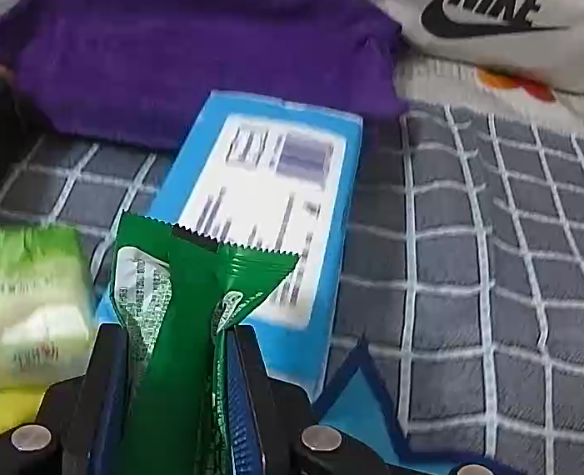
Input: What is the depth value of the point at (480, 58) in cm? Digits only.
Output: 44.2
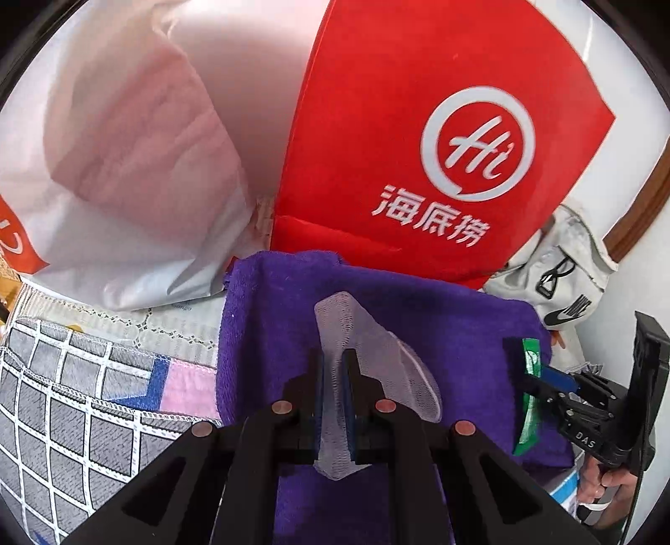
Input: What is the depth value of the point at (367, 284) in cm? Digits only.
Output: 19.4
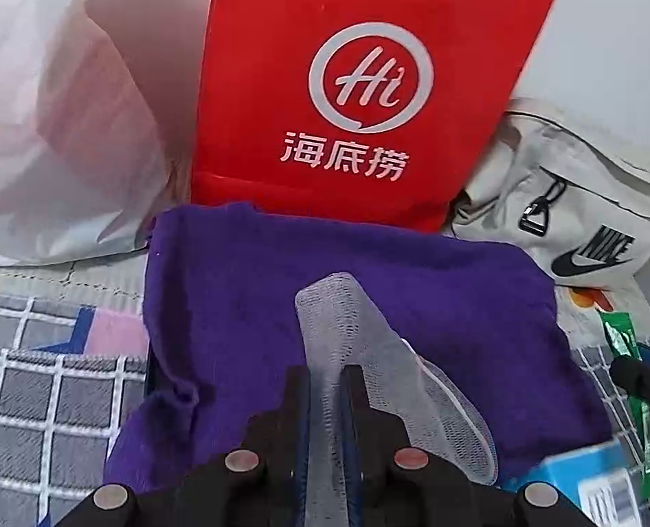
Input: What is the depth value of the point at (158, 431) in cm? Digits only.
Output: 19.3
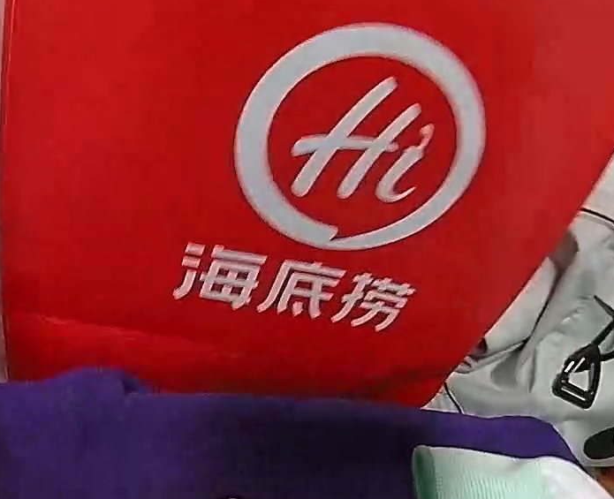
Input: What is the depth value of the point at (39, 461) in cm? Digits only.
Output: 17.5
